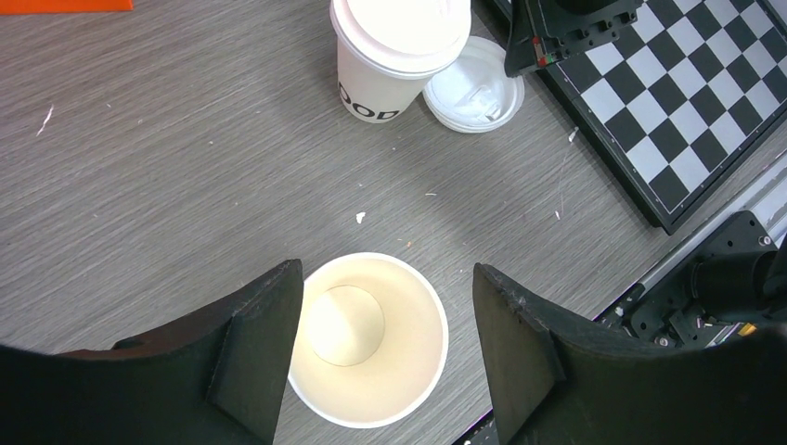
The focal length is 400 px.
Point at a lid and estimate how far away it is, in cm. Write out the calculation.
Pixel: (406, 34)
Edge pixels: (341, 38), (466, 38)
Apparent span = 466 - 341 = 125 px
Physical span: about 7.8 cm
Distance from the camera = focal length * physical span / apparent span = 400 * 7.8 / 125 = 25.0 cm
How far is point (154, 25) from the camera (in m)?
0.321
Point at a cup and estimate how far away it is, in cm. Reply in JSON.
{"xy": [369, 351], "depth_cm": 30.3}
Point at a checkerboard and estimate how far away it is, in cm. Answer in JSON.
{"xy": [676, 92], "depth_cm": 40.6}
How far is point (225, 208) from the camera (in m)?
0.308
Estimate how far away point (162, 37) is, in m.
0.321
